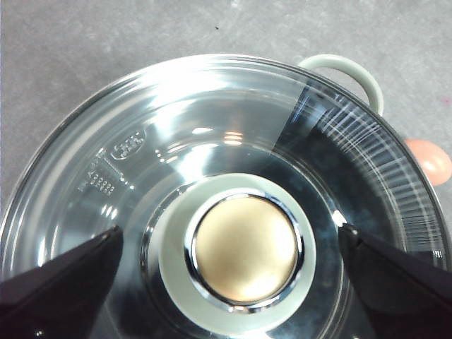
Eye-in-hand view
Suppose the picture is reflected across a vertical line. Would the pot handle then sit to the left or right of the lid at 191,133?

left

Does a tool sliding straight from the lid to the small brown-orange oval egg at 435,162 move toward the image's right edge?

yes

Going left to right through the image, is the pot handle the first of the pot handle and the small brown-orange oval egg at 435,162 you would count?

yes

